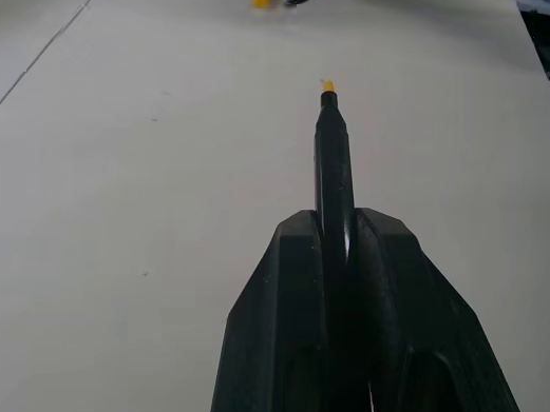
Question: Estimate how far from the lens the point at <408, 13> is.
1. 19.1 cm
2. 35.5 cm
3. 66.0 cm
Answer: 2

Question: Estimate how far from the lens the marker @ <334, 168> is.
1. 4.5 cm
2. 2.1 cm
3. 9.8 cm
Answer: 3

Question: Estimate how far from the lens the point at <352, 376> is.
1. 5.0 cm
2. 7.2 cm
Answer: 2

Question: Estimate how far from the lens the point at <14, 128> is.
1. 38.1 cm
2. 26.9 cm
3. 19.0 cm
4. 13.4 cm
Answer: 2

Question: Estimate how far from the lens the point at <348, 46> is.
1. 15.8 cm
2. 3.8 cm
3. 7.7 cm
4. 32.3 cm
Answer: 4

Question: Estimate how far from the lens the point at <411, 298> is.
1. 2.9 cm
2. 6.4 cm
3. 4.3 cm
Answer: 2

